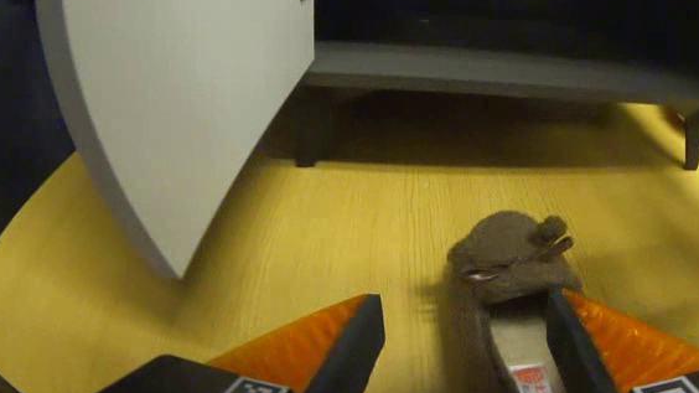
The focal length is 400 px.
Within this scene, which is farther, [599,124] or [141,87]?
[599,124]

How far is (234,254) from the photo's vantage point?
0.341 meters

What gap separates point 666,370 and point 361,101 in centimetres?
51.9

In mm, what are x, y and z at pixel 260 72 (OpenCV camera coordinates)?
(-57, -81, 227)

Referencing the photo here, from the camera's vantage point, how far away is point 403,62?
33.5 cm

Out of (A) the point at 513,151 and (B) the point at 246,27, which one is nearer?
(B) the point at 246,27

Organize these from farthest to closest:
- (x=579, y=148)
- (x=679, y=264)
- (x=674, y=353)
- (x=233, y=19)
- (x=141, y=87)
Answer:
(x=579, y=148)
(x=679, y=264)
(x=233, y=19)
(x=141, y=87)
(x=674, y=353)

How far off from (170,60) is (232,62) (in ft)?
0.186

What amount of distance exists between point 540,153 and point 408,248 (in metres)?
0.226

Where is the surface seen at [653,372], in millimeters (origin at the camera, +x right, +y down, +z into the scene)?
(71, 59, 73)

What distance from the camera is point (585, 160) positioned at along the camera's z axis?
1.353ft

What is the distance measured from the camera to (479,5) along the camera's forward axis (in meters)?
0.515

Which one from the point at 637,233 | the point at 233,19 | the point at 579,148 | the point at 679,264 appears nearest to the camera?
the point at 233,19

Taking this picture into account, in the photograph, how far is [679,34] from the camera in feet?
1.168

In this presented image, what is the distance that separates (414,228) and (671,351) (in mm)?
281

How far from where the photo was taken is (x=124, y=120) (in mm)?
119

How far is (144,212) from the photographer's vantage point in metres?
0.139

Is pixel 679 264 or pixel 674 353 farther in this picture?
pixel 679 264

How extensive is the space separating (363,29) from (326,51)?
93mm

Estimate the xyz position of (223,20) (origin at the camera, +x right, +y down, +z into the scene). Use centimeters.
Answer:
(-6.6, -8.9, 16.8)

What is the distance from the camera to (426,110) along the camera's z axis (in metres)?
0.516

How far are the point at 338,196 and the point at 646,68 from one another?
0.381m

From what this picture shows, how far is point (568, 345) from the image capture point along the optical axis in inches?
4.23
